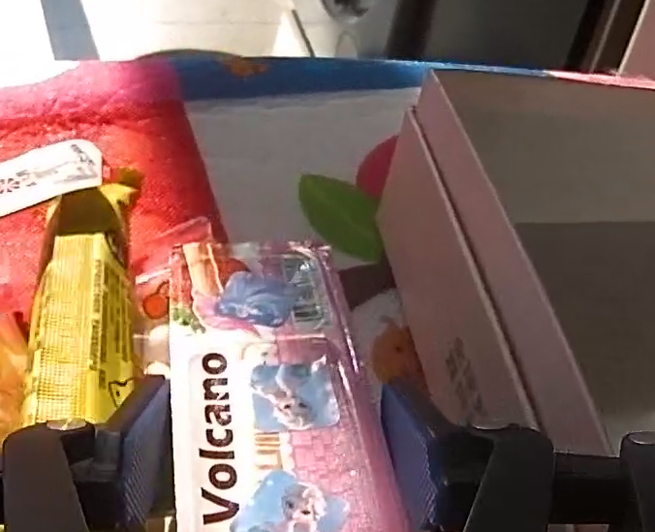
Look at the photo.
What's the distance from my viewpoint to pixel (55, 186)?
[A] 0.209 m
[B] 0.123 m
[A] 0.209 m
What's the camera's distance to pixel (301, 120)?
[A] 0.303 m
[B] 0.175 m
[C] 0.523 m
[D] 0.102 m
[A] 0.303 m
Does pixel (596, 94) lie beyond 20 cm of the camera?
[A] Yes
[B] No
[A] Yes
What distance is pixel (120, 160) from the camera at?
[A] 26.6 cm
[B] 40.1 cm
[A] 26.6 cm
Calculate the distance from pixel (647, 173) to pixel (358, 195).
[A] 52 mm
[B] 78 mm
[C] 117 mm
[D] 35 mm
[C] 117 mm
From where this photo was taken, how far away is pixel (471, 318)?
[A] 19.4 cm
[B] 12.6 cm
[A] 19.4 cm
